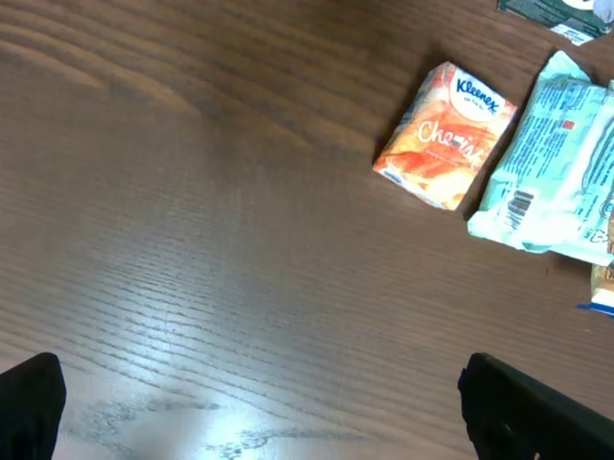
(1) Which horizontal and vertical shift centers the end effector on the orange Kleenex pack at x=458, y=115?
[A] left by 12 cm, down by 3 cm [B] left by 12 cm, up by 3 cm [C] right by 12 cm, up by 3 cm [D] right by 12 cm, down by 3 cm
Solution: C
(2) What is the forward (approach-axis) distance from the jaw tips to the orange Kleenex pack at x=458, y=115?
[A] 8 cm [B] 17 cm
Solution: B
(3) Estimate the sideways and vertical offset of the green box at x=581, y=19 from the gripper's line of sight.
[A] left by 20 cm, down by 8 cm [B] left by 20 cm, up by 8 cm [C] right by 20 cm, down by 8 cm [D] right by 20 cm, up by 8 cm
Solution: D
